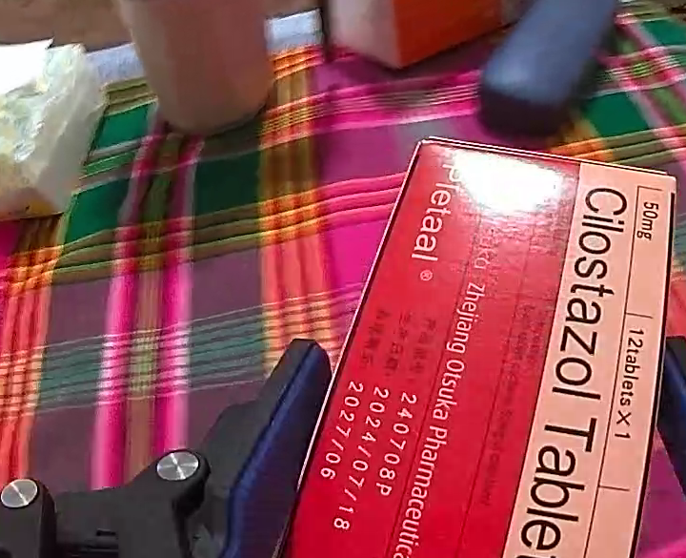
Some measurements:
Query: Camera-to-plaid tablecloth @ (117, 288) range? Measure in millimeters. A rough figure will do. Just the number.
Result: 255
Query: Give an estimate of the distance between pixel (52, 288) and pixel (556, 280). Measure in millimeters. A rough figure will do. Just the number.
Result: 238
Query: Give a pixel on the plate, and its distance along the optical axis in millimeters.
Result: not in frame
